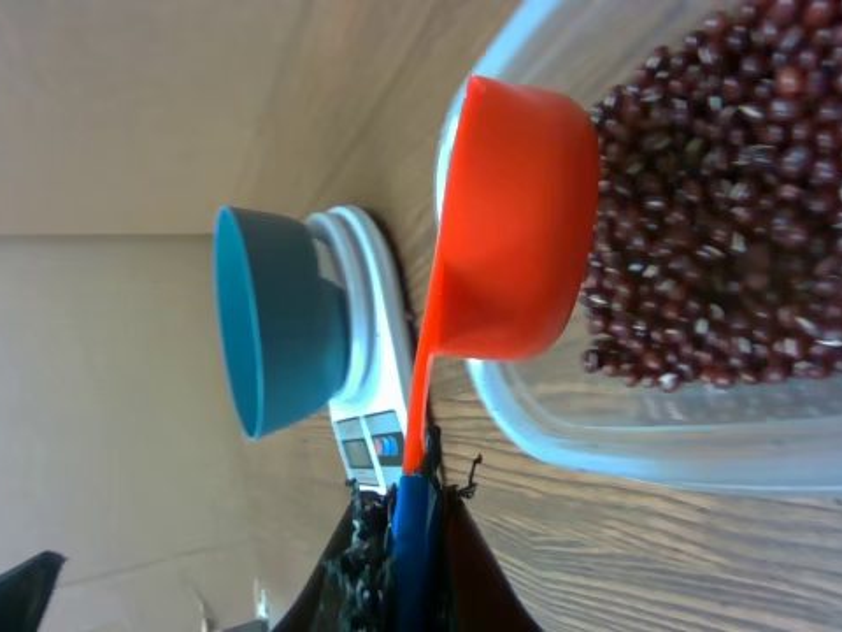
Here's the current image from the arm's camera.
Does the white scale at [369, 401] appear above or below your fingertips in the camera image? above
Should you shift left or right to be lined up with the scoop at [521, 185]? right
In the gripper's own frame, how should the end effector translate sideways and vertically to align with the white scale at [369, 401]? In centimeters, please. left 4.2 centimeters and down 15.7 centimeters
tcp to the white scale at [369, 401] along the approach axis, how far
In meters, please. 0.276 meters
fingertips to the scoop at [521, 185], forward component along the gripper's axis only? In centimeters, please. 3.7 centimeters
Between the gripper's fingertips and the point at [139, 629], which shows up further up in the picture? the gripper's fingertips
